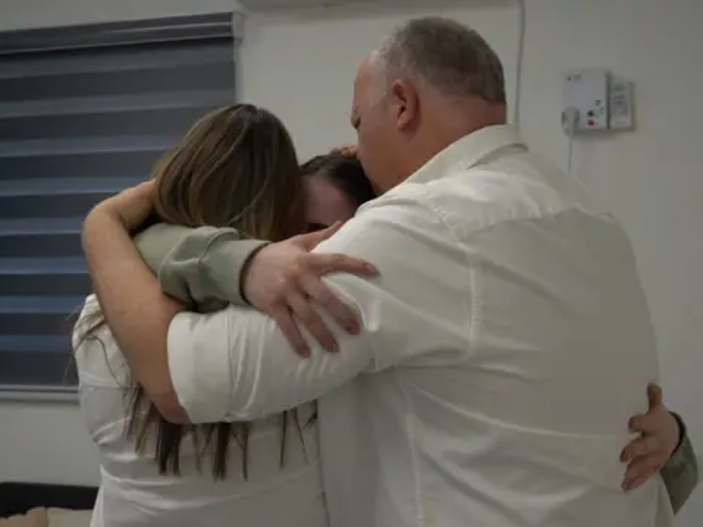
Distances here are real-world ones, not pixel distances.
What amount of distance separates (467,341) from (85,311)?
0.57 metres

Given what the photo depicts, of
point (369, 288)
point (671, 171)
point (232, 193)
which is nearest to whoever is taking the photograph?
point (369, 288)

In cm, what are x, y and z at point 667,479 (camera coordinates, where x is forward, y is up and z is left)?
(143, -31, -46)

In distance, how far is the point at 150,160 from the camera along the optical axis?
3.07 meters

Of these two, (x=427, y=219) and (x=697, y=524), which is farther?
(x=697, y=524)

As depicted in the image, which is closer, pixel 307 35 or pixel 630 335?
pixel 630 335

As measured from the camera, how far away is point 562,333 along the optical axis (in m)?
1.13

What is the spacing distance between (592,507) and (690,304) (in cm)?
159

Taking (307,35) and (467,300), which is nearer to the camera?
(467,300)

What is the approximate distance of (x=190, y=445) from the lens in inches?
47.7

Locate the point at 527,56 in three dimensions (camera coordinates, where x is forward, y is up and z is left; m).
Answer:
(2.70, 0.57, -0.48)

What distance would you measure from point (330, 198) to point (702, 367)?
1.53m

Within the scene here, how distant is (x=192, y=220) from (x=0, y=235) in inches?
85.8

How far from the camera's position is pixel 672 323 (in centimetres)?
263

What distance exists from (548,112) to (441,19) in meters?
1.51

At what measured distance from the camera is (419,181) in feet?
3.91

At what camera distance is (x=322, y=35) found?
9.36ft

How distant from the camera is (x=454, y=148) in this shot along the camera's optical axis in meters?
1.20

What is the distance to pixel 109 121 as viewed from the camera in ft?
10.2

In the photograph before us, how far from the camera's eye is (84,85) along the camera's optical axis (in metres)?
3.13

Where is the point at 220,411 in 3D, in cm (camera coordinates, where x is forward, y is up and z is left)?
(106, -16, 14)

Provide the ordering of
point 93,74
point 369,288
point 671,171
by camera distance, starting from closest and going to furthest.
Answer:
point 369,288, point 671,171, point 93,74

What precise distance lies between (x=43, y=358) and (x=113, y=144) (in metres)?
0.75
